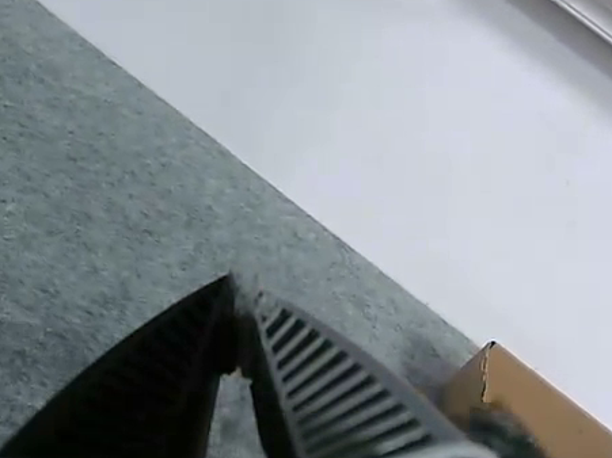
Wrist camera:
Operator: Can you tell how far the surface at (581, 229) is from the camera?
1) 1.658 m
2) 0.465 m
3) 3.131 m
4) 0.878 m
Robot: 2
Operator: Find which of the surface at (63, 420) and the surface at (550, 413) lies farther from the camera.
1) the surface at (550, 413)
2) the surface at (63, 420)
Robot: 1
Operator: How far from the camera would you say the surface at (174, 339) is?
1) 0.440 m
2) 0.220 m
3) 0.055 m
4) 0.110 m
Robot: 4
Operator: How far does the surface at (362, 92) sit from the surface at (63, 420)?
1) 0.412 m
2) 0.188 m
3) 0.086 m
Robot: 1
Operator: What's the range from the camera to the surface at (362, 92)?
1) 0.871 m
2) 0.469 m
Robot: 2
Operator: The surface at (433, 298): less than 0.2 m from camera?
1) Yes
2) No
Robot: 2
